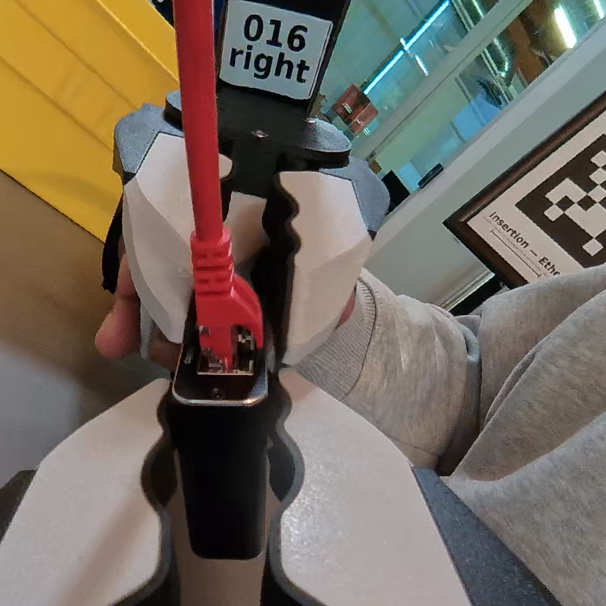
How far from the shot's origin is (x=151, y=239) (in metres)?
0.128

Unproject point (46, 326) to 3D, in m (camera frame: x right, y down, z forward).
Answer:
(-0.119, 0.012, 0.216)

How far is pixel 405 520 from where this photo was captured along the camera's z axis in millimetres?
79

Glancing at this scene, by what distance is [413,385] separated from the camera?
1.140 ft

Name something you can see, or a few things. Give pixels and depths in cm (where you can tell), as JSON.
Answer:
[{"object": "narrow black switch", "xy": [218, 471], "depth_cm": 10.9}, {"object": "red ethernet cord", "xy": [192, 34]}, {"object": "framed marker sign", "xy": [601, 195], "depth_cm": 86.1}]

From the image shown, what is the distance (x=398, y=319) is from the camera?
1.153ft

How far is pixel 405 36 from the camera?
595.4cm

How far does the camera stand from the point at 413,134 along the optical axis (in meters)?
4.341

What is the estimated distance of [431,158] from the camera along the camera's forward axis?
14.731 feet

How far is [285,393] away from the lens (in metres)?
0.115
